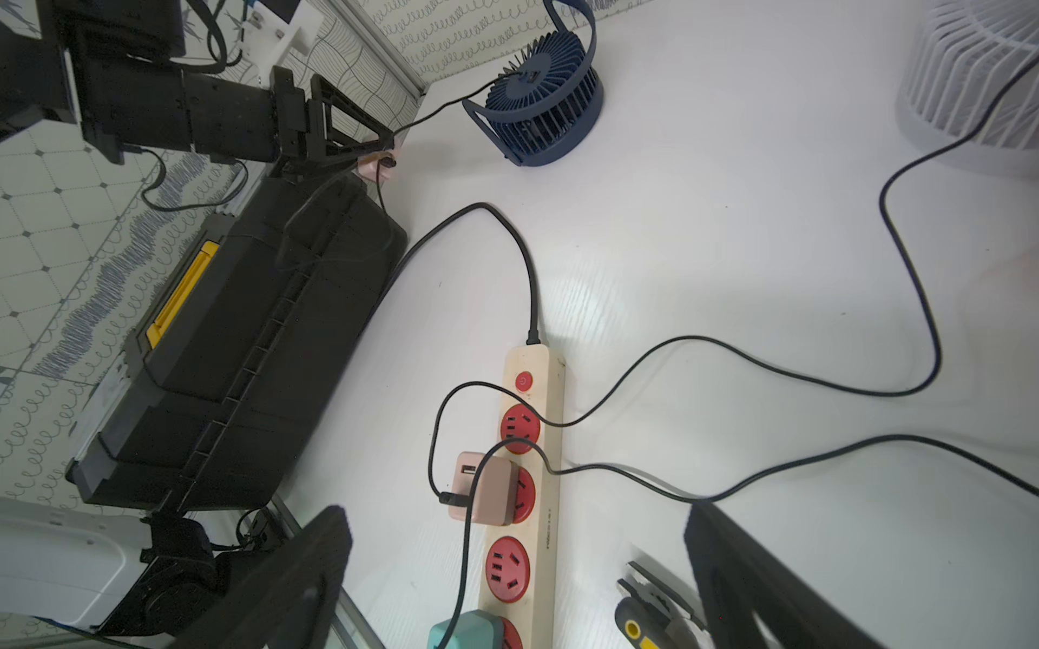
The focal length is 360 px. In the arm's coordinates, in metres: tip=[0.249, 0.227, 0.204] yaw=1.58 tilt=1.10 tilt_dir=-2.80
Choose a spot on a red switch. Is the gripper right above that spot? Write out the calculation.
Red switch: pixel (524, 382)
Where the gripper would land: (677, 542)
Offset right in the image ≈ -0.095 m
Offset up in the image ≈ 0.111 m
Image right, in the arm's axes = (cos(yaw), sin(yaw)) = (cos(1.58), sin(1.58)) = (-0.009, 1.000)
Image up, in the arm's axes = (-sin(yaw), cos(yaw)) = (-1.000, -0.009)
Move = offset right × image right + offset up × image up = -0.095 × (-0.009, 1.000) + 0.111 × (-1.000, -0.009) = (-0.110, -0.096) m
New position = tip + move = (0.249, 0.227) + (-0.110, -0.096) = (0.139, 0.131) m
Length of the move = √((-0.110)² + (-0.096)²) = 0.146 m
Lined up (within 0.02 m)? 0.146 ≥ 0.02, so no
